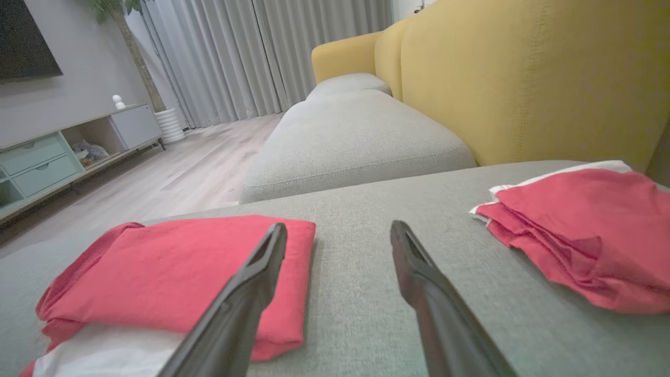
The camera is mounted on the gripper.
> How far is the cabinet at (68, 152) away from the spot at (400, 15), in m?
3.07 m.
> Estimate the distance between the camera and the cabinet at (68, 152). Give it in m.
1.75 m.
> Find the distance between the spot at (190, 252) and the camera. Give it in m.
0.22 m.
